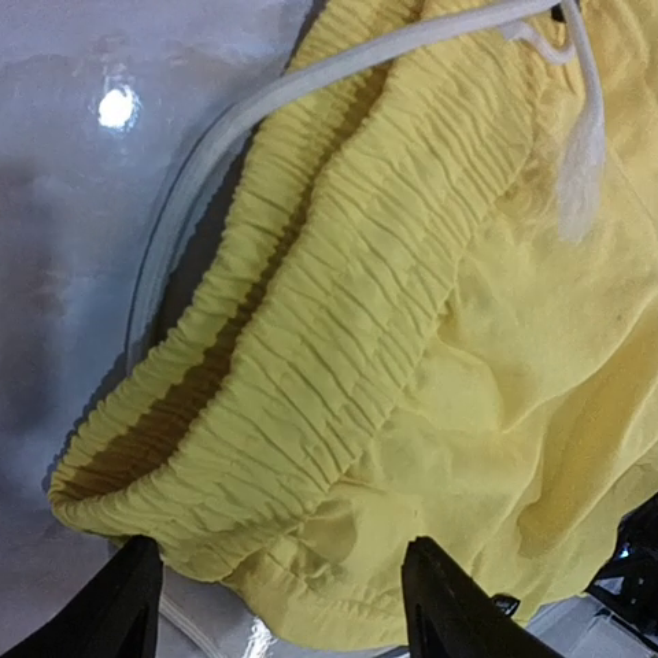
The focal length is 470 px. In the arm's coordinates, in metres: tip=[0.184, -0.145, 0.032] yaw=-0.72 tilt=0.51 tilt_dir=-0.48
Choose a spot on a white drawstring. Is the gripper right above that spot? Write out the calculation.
White drawstring: pixel (352, 65)
Going straight down, the gripper lands at: (264, 541)
Offset right in the image ≈ 0.027 m
Offset up in the image ≈ 0.104 m
Image right, in the arm's axes = (cos(yaw), sin(yaw)) = (cos(-0.72), sin(-0.72)) = (0.752, -0.659)
Image up, in the arm's axes = (-sin(yaw), cos(yaw)) = (0.659, 0.752)
Move = offset right × image right + offset up × image up = 0.027 × (0.752, -0.659) + 0.104 × (0.659, 0.752) = (0.089, 0.060) m
Target = tip + move = (0.184, -0.145) + (0.089, 0.060) = (0.273, -0.085) m
Length of the move = √(0.089² + 0.060²) = 0.107 m
Lined up (within 0.02 m)? 0.107 ≥ 0.02, so no
